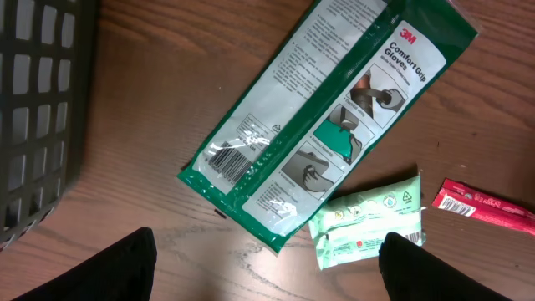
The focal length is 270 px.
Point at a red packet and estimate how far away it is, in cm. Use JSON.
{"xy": [460, 200], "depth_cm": 30.0}
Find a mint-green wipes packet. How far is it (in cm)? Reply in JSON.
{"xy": [354, 221], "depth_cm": 28.7}
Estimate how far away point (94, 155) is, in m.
0.30
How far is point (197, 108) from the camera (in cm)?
28.5
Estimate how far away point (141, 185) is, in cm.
30.5
